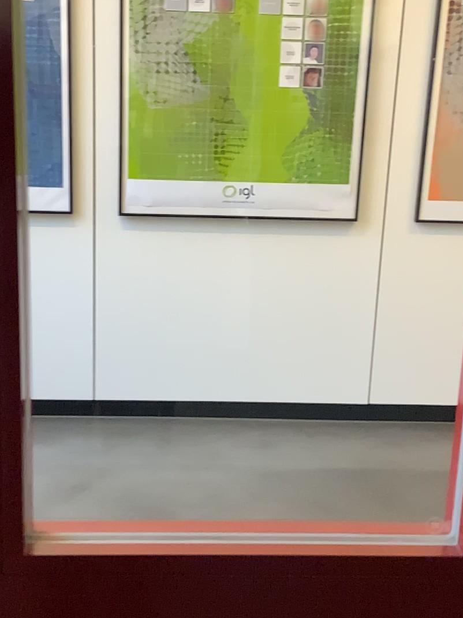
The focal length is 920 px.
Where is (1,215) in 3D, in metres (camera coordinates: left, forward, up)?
(0.19, 0.75, 0.08)

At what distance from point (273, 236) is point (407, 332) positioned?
2.24 ft

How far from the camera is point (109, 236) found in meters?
3.39

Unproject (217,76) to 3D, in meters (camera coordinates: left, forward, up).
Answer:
(0.05, 3.33, 0.85)

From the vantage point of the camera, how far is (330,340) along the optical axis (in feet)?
12.1

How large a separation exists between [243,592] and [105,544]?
5.4 inches

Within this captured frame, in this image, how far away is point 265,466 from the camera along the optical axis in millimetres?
3409

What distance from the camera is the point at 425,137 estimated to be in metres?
3.47

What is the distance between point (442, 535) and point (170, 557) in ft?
0.87

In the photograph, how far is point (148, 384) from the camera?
12.1ft

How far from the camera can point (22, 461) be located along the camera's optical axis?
5.32 ft

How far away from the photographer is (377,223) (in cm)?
356

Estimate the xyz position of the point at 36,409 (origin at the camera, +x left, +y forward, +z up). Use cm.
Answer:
(75, 356, -39)

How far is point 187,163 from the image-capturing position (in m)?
3.39

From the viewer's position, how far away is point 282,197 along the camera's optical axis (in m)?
3.46
